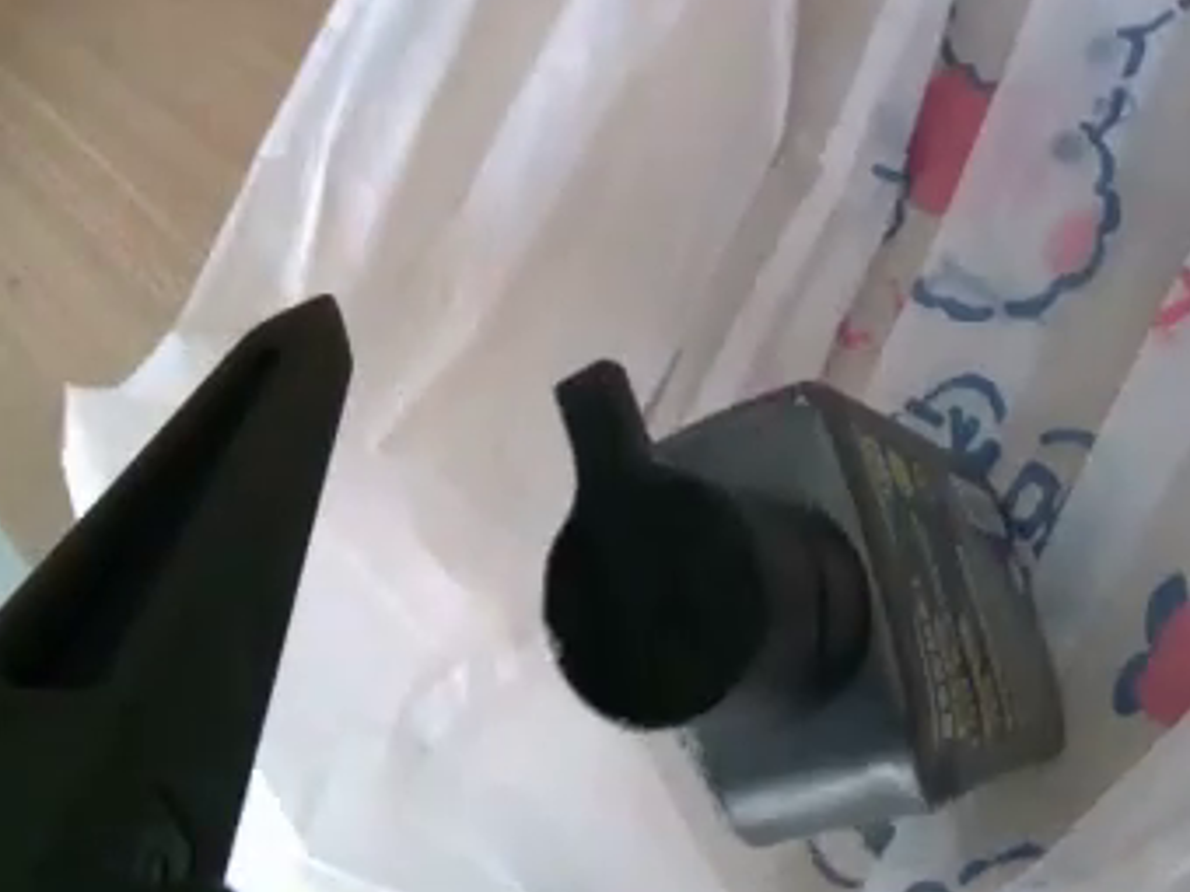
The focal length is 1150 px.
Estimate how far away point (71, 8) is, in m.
0.489
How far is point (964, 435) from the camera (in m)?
0.257
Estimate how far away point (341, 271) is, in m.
0.268
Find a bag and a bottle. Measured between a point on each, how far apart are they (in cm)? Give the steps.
Bag: at (866, 75), depth ≈ 28.4 cm
Bottle: at (789, 606), depth ≈ 13.3 cm
Gap in the image plane ≈ 10.8 cm
Depth gap = 28.4 - 13.3 = 15.1 cm
Total distance = √(gap in the image plane² + depth gap²) = √(10.8² + 15.1²) = 18.6 cm
